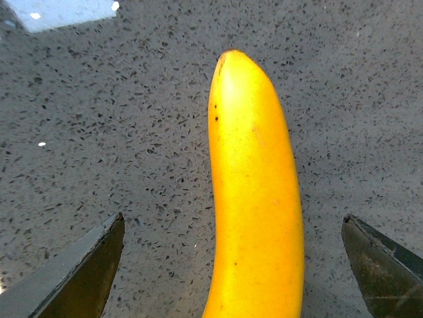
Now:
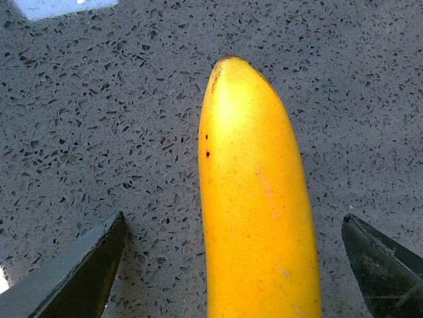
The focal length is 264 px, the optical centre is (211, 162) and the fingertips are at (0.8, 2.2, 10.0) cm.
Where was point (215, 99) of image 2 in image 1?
[221, 78]
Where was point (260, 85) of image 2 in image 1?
[255, 69]
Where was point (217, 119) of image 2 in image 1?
[222, 93]
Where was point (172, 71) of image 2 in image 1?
[185, 62]
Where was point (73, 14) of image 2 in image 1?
[108, 18]
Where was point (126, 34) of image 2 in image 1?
[149, 34]
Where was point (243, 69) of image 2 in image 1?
[242, 58]
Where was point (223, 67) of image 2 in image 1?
[226, 57]
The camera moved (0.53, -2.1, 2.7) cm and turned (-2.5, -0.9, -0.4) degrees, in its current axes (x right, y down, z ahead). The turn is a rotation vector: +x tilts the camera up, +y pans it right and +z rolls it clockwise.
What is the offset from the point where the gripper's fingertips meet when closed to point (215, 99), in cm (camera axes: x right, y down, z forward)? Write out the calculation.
In image 1: (221, 78)
Lens distortion: small
With the camera's turn undone = (221, 78) rotated by (2.5, 0.9, 0.4) degrees = (226, 65)
Parallax in y = 65 - 99 = -34 px
Pixels from centre = 65 - 162 = -97 px
Depth = (focal length × move down - pixels from centre × move ahead) / parallax = (264 × (-2.1) - (-97) × 2.7) / (-34) = (-554.4 - (-261.9)) / (-34) = -292.5 / (-34) = 8.6 cm
Right of the camera = (x - centre x) × depth / focal length = (215 - 211) × 8.6 / 264 = 0.1 cm
Down from the camera = (y - centre y) × depth / focal length = (99 - 162) × 8.6 / 264 = -2.1 cm
From the fingertips = (right, down, depth) - fingertips = (0.1, -2.1, 8.6) - (0.8, 2.2, 10.0) = (-0.7, -4.3, -1.4) cm
If I closed now, would that point be between the fingertips? no
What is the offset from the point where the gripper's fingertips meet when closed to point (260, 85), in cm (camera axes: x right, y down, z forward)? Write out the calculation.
In image 1: (255, 69)
Lens distortion: small
With the camera's turn undone = (255, 69) rotated by (2.5, 0.9, 0.4) degrees = (261, 56)
Parallax in y = 56 - 85 = -29 px
Pixels from centre = 56 - 162 = -106 px
Depth = (focal length × move down - pixels from centre × move ahead) / parallax = (264 × (-2.1) - (-106) × 2.7) / (-29) = (-554.4 - (-286.2)) / (-29) = -268.2 / (-29) = 9.2 cm
Right of the camera = (x - centre x) × depth / focal length = (260 - 211) × 9.2 / 264 = 1.7 cm
Down from the camera = (y - centre y) × depth / focal length = (85 - 162) × 9.2 / 264 = -2.7 cm
From the fingertips = (right, down, depth) - fingertips = (1.7, -2.7, 9.2) - (0.8, 2.2, 10.0) = (0.9, -4.9, -0.8) cm
If I closed now, would that point be between the fingertips? no
